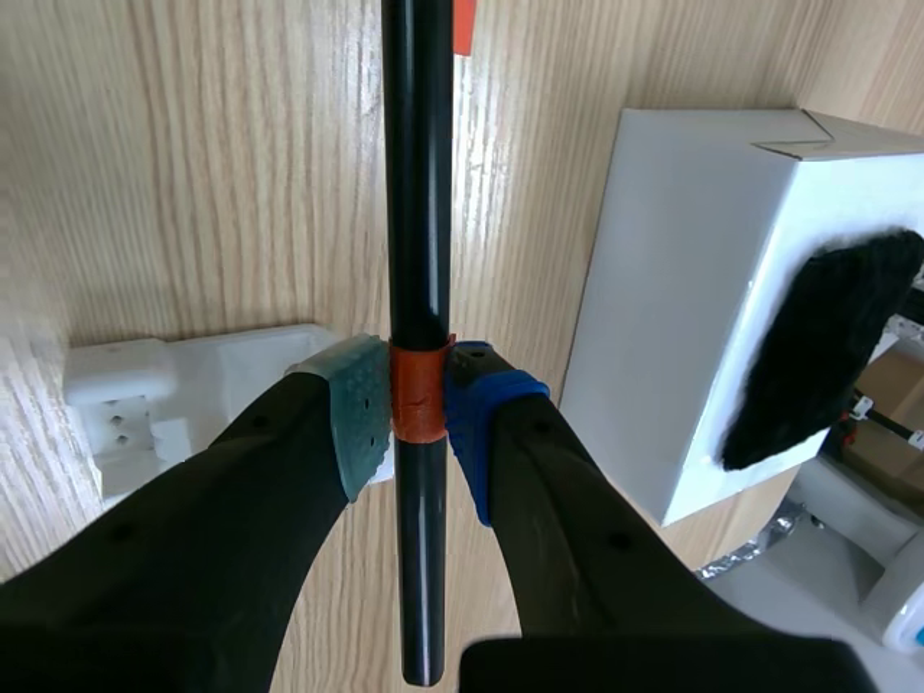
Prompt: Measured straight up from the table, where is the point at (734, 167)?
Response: 59 millimeters

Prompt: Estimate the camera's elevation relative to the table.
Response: 175 millimeters

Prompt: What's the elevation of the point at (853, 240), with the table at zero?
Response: 78 millimeters

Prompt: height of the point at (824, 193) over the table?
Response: 78 millimeters

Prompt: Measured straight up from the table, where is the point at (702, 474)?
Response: 80 millimeters

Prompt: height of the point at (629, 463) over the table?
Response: 55 millimeters

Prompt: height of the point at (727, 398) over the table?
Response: 80 millimeters

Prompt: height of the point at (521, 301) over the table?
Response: 0 millimeters

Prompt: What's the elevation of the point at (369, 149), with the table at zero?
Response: 0 millimeters

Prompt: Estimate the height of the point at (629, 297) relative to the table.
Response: 30 millimeters

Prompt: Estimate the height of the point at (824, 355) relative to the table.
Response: 86 millimeters

